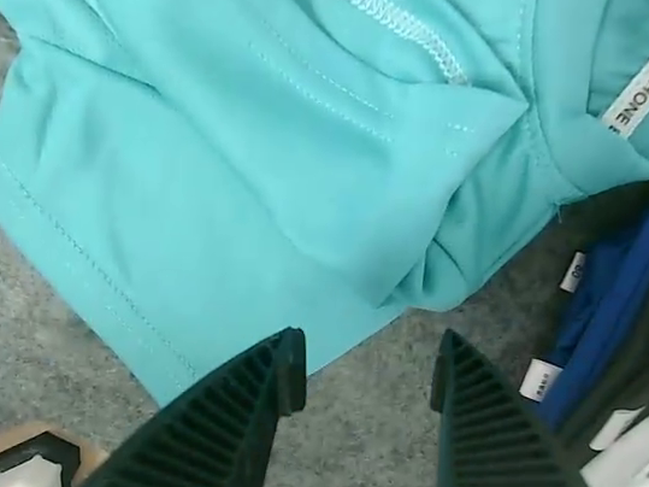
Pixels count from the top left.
farther from camera (the spot at pixel (x=47, y=28) vs the spot at pixel (x=576, y=238)) = spot at pixel (x=576, y=238)
the spot at pixel (x=243, y=252) depth (millimeters) = 182
measured distance the spot at pixel (x=576, y=238) to the spot at pixel (x=609, y=381) (millimeters) = 52
distance from camera to the spot at pixel (x=230, y=118) (millimeters) = 162
camera range to the spot at pixel (x=470, y=444) (millimeters) = 91
camera depth of the spot at pixel (x=609, y=381) (millimeters) = 158
the spot at pixel (x=511, y=121) range from camera (millimeters) = 154
